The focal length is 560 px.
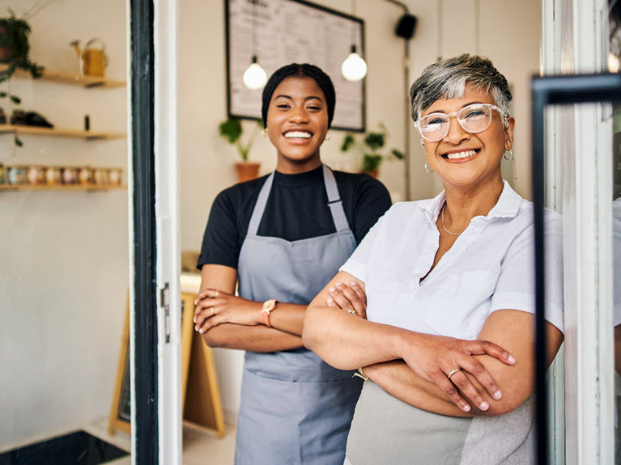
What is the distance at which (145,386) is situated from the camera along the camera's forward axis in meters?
1.58

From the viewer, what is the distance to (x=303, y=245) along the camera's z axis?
162 cm

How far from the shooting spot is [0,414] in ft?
6.06

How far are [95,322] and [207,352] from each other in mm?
658

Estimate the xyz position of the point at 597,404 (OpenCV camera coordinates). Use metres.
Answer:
(0.39, 0.23, 0.76)

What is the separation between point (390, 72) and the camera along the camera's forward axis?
15.5 ft

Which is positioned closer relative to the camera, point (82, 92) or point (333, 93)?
point (333, 93)

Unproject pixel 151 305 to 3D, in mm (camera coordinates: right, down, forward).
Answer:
(-447, 205, 1576)

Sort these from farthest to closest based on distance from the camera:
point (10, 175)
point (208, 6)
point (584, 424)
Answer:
point (208, 6) > point (10, 175) > point (584, 424)

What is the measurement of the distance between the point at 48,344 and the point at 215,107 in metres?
2.09

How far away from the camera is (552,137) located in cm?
112

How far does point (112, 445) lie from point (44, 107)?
149 centimetres

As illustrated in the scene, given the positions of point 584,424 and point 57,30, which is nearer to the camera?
point 584,424

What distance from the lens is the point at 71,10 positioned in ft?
7.70

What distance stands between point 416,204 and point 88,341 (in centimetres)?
184

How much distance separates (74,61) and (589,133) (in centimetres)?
246

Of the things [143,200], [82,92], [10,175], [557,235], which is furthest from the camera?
[82,92]

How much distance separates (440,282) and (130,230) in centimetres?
95

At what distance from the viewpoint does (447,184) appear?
1178 millimetres

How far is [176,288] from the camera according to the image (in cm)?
159

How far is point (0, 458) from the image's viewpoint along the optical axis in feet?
5.67

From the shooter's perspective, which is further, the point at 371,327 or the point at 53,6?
the point at 53,6

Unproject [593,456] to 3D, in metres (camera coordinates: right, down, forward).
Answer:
(0.38, 0.30, 0.76)
